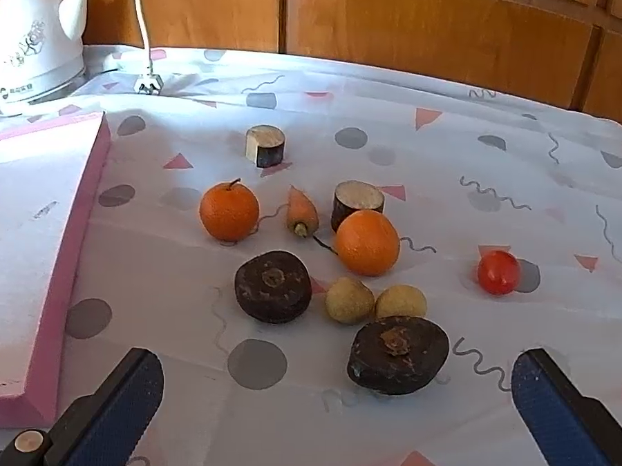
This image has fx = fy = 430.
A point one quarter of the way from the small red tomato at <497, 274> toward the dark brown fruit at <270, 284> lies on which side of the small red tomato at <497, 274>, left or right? left
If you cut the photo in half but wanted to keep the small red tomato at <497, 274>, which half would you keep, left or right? right
